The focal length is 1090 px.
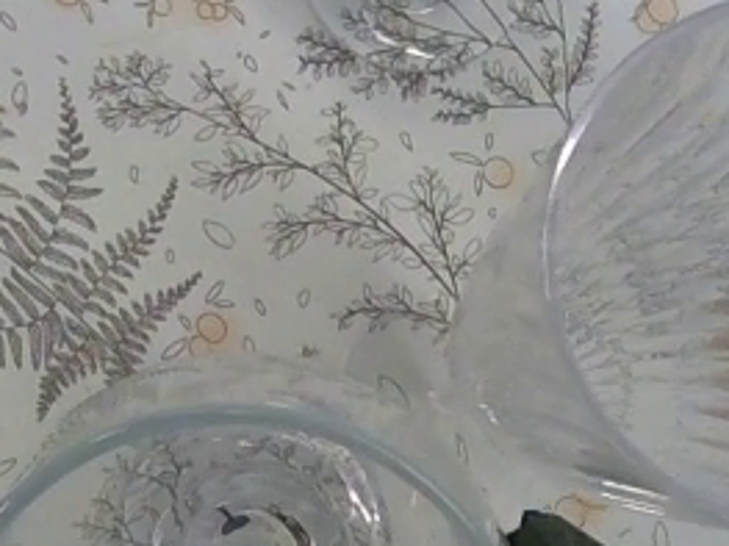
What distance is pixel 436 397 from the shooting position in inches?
12.23

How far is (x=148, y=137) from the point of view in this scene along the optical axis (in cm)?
31.3

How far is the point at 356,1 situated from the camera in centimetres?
32.7

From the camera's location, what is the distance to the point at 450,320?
1.035 ft

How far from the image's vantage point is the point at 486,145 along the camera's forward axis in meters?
0.325

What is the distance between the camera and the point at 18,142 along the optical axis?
0.309m

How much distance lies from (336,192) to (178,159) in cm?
4.6

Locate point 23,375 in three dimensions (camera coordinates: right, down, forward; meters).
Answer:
(-0.096, 0.029, 0.298)

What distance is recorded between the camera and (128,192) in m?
0.310

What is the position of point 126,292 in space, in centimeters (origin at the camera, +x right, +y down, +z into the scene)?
(-6.8, 0.6, 30.5)

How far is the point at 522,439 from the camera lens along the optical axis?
0.998 ft

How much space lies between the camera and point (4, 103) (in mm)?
310

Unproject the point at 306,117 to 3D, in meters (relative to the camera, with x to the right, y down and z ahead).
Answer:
(-0.017, -0.044, 0.320)

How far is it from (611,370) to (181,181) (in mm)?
130
